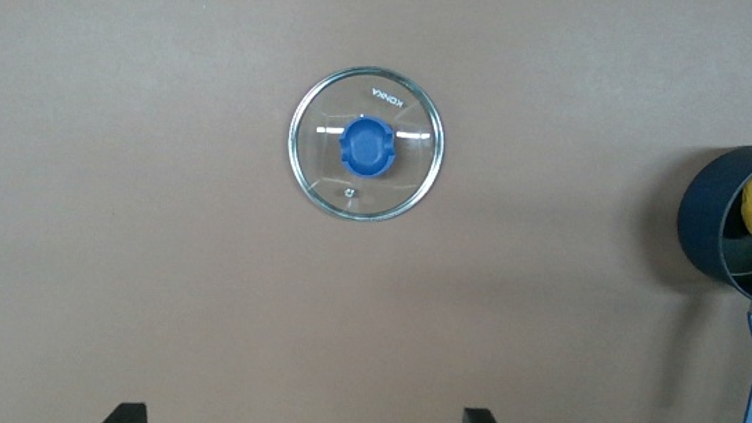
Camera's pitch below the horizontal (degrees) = 80
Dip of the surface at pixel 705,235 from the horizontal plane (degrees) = 85
